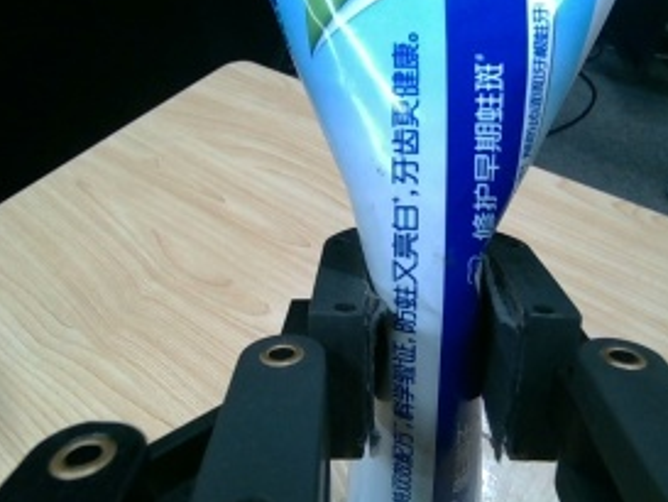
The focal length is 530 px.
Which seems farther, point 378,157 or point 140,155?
point 140,155

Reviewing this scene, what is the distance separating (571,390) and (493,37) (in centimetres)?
4.8

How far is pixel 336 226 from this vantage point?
423 millimetres

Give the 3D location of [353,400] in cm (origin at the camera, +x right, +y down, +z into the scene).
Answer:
(0.3, 2.2, 8.0)

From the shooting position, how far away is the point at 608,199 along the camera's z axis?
398mm

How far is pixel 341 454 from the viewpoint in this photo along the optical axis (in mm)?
83

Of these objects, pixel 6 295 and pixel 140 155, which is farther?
pixel 140 155

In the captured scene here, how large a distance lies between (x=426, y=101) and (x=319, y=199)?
377mm

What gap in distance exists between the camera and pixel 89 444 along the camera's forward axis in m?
0.06

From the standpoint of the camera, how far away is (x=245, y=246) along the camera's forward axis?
0.42 metres

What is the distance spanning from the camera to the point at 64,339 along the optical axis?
391 mm

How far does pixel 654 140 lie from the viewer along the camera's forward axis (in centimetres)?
133.0

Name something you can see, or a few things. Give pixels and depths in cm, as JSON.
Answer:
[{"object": "blue-and-white toothpaste tube", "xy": [436, 145], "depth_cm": 7.3}, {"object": "wooden worktop", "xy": [106, 243], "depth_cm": 44.9}]

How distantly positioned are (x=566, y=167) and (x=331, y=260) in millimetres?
1371

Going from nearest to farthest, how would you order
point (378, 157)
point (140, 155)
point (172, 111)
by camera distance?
point (378, 157)
point (140, 155)
point (172, 111)

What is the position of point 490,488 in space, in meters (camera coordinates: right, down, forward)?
(0.084, 0.126, 0.275)

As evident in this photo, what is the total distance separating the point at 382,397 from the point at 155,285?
35.1 centimetres

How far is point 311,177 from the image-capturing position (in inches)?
18.42
